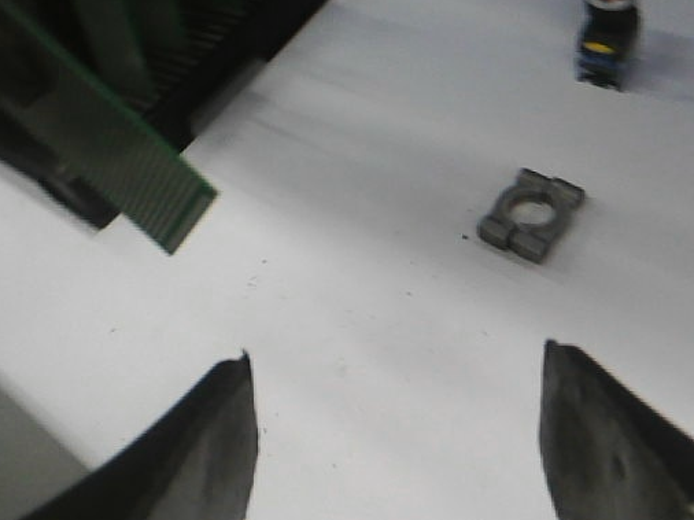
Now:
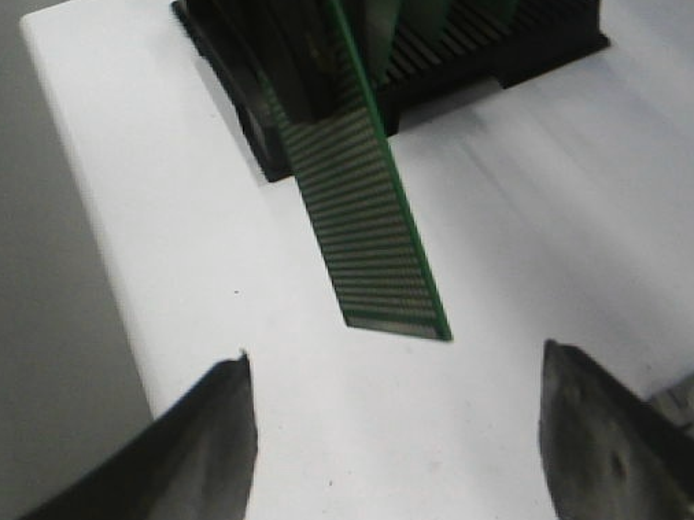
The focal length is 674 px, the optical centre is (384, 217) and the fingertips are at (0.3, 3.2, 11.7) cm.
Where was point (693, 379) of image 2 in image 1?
[502, 199]
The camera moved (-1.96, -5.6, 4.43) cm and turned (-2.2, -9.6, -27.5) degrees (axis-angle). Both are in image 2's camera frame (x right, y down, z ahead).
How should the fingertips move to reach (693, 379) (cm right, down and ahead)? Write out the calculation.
Match in image 1: (502, 199)
Lens distortion: small
With the camera's turn undone = (502, 199) rotated by (2.2, 9.6, 27.5) degrees = (620, 259)
Disparity in y = 259 - 379 = -120 px
Pixels from centre = 259 - 217 = 42 px
Depth = (focal length * move down - pixels from centre * move ahead) / disparity = (674 * (-5.6) - 42 * 4.43) / (-120) = (-3774.4 - 186.06) / (-120) = -3960.46 / (-120) = 33.0 cm
Right of the camera ~ 15.0 cm
Down from the camera ~ 7.8 cm
Offset = (right, down, depth) - fingertips = (15.0, 7.8, 33.0) - (0.3, 3.2, 11.7) = (14.7, 4.6, 21.3) cm
If I closed now, would that point be between the fingertips? no
